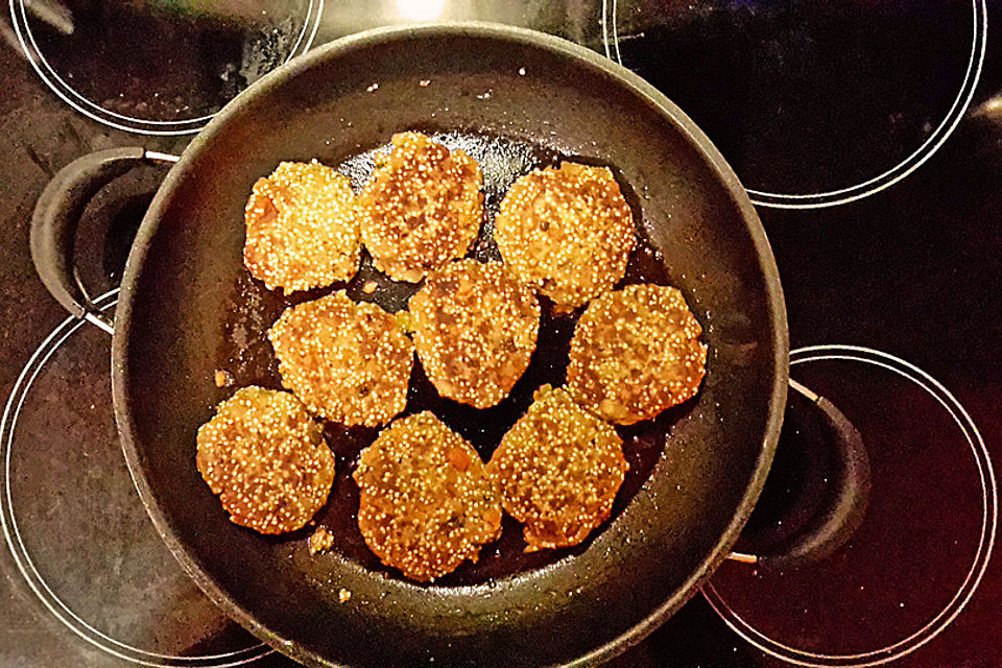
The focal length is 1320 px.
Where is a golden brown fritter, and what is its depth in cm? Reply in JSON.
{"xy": [426, 499], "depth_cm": 58.7}
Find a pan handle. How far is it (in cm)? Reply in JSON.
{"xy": [835, 496], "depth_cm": 59.1}
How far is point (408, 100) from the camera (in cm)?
59.3
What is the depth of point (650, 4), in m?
0.60
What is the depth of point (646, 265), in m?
0.60
